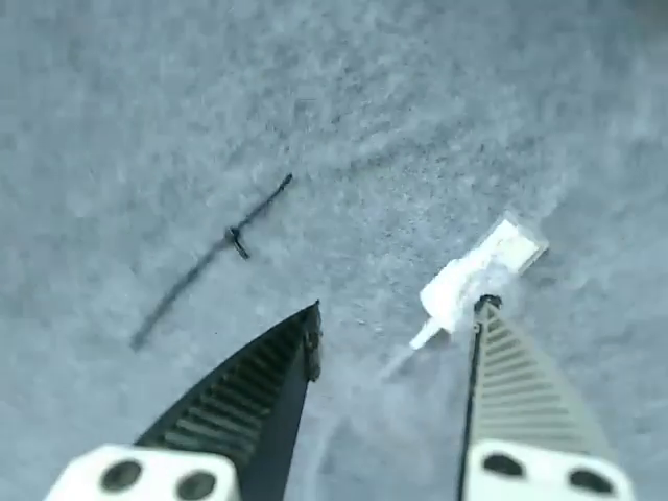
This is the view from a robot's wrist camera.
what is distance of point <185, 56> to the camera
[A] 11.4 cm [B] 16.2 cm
B
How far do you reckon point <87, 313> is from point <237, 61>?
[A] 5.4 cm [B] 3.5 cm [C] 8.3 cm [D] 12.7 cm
D
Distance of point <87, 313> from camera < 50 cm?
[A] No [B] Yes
B
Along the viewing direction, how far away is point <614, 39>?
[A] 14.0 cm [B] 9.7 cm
A
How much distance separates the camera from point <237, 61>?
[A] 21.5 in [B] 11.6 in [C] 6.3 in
C
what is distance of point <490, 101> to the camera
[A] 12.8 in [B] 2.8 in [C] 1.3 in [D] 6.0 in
D
